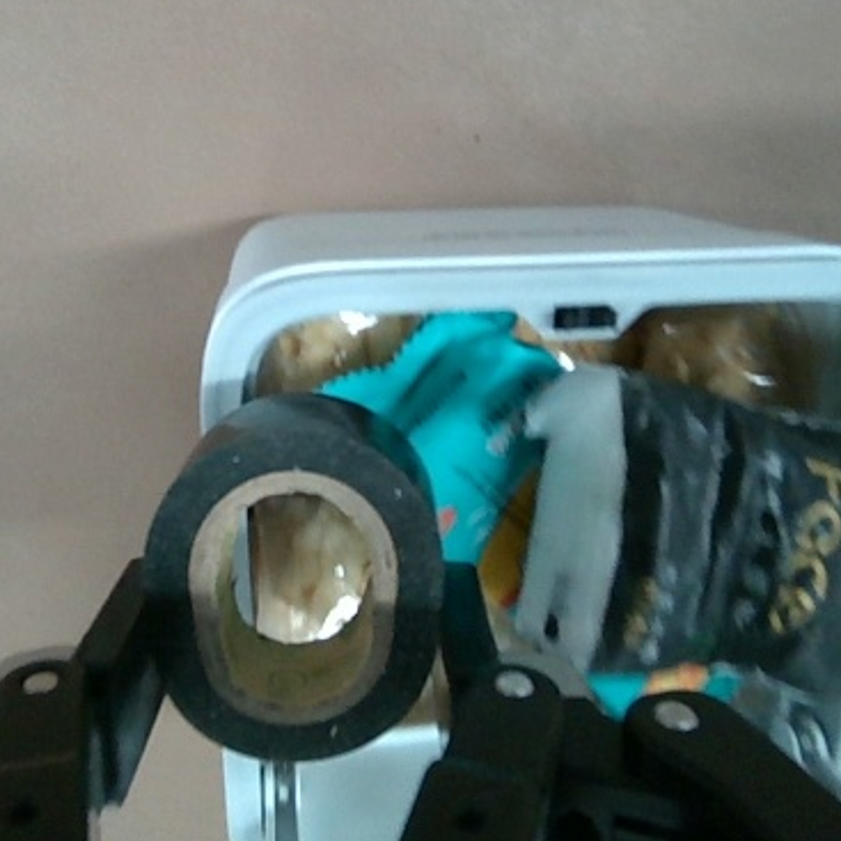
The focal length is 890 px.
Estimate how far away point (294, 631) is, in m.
0.164
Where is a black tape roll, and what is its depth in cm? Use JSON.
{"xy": [280, 702], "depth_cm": 14.1}
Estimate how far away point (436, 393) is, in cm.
18.7
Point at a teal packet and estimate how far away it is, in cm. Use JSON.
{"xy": [464, 376], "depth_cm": 18.5}
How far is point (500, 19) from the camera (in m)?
0.272
